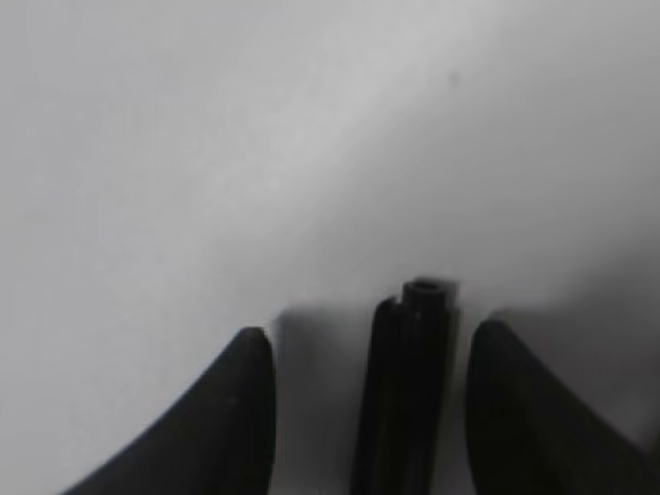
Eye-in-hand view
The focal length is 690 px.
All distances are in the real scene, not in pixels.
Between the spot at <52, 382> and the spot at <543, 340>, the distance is 0.10 metres.
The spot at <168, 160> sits 0.13 metres from the camera.
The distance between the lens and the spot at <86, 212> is 0.14 metres.
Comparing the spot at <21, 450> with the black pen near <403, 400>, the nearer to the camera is the black pen near <403, 400>.
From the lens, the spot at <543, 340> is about 0.12 metres away.
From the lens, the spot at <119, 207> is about 0.13 metres away.
